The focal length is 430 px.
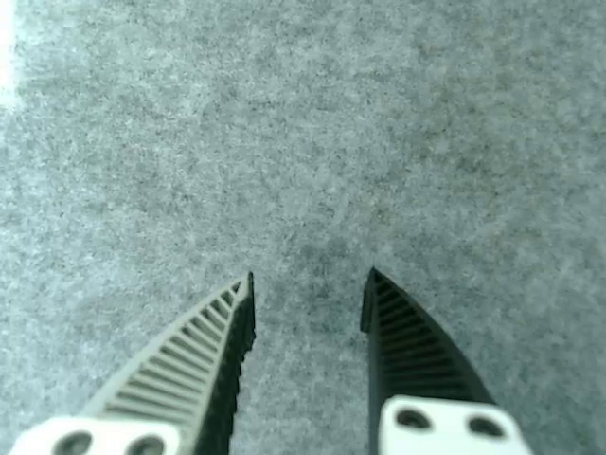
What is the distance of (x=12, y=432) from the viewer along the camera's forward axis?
153 millimetres

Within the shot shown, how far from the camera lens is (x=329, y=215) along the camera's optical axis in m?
0.163

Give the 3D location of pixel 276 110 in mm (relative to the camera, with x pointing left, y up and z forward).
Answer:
(10, 46, 167)

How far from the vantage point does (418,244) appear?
163mm

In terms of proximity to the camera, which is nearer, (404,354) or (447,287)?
(404,354)

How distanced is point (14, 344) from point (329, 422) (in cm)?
11.8

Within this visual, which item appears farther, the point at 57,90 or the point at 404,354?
the point at 57,90

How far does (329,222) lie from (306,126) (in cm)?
3.8

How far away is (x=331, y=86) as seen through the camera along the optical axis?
169mm

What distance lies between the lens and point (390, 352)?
9.6cm

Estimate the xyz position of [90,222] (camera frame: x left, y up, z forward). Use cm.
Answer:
(7.9, 0.3, 16.1)

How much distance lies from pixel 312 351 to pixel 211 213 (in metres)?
0.064

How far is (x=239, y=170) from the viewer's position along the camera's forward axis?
16.4cm

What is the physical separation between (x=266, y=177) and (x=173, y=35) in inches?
2.67

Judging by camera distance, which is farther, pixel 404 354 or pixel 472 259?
pixel 472 259

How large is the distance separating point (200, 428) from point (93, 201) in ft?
0.374

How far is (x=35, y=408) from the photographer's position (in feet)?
0.505

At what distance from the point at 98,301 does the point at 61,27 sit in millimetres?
109

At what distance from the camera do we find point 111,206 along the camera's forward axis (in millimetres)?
162

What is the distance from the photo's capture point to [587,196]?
16.7cm

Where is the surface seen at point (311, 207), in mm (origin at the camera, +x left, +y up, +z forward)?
(-4, 8, 163)
